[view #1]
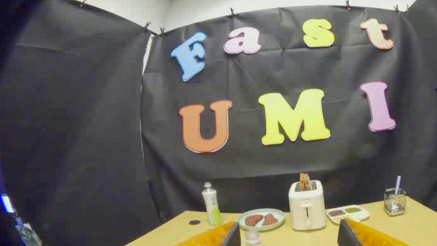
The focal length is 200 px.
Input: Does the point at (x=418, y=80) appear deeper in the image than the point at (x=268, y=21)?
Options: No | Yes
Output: No
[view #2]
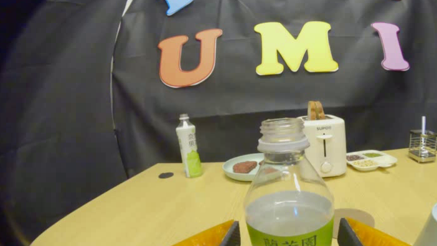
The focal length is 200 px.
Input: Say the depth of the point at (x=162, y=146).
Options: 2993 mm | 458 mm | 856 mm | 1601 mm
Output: 856 mm
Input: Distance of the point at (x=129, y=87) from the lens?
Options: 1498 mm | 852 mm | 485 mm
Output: 852 mm
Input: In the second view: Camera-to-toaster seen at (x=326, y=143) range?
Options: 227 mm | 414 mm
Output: 414 mm
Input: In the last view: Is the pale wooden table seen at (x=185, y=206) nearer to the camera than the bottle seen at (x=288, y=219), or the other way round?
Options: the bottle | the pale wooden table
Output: the bottle
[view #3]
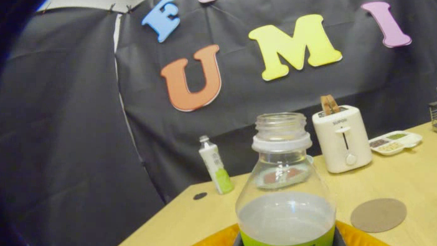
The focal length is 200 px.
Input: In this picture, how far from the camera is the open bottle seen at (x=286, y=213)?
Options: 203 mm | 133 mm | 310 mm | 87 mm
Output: 87 mm
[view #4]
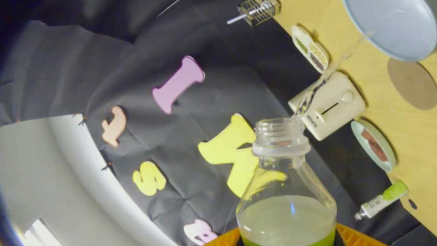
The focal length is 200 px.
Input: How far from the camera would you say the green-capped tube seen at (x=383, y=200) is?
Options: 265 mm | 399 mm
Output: 399 mm
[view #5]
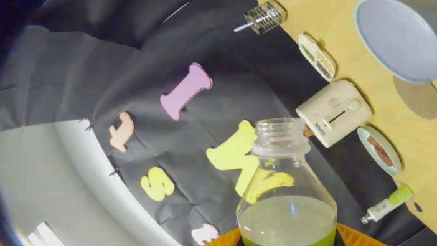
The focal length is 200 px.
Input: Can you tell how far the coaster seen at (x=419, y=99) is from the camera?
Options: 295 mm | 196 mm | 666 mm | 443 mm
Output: 196 mm
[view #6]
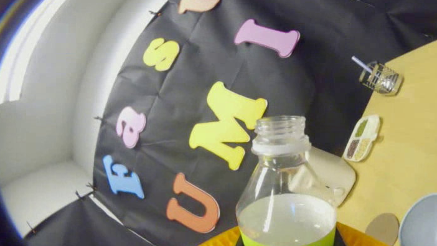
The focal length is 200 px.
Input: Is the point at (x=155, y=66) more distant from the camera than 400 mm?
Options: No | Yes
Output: Yes
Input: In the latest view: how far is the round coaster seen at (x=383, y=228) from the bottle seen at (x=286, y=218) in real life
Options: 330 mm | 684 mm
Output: 330 mm
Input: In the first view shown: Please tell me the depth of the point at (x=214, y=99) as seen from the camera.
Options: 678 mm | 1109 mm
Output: 1109 mm
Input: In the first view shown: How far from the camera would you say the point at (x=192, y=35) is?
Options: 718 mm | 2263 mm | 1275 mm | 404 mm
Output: 1275 mm
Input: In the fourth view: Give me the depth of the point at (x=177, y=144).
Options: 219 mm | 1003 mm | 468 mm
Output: 1003 mm
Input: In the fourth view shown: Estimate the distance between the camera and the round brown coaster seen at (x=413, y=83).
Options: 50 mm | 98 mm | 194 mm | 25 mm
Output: 194 mm
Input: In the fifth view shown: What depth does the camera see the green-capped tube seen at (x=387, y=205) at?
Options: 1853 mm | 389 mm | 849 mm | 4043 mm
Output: 389 mm
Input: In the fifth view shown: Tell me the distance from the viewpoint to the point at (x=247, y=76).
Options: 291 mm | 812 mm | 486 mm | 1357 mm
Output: 812 mm
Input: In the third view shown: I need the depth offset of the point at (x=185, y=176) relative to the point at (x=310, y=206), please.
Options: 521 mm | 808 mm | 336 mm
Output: 808 mm
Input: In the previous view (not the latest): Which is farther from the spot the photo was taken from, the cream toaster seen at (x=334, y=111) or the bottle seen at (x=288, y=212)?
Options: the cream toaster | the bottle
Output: the cream toaster
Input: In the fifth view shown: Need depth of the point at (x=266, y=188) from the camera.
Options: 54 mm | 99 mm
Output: 99 mm
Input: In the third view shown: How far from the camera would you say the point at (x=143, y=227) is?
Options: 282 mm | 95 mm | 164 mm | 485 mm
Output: 485 mm
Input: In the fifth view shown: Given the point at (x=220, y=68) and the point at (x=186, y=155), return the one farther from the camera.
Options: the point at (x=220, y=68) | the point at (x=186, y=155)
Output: the point at (x=186, y=155)
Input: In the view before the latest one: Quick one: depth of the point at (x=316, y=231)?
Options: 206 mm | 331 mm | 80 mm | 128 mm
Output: 80 mm
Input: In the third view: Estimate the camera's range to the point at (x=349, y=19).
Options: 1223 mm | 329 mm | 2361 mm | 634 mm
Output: 634 mm
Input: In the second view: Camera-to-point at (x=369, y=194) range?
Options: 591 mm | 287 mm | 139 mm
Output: 287 mm
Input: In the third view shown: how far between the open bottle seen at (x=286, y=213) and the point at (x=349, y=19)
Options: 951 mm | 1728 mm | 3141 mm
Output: 951 mm
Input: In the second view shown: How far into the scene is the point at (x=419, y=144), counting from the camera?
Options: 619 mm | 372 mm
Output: 372 mm
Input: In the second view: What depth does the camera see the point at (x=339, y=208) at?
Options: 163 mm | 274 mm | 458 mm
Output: 274 mm
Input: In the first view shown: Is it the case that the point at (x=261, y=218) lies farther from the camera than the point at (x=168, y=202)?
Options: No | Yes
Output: No
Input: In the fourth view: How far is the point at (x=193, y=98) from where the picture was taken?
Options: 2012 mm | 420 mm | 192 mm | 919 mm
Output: 919 mm
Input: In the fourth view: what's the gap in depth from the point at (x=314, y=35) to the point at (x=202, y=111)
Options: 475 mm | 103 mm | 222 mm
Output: 475 mm
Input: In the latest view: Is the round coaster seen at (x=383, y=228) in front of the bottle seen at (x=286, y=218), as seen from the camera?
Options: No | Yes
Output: No
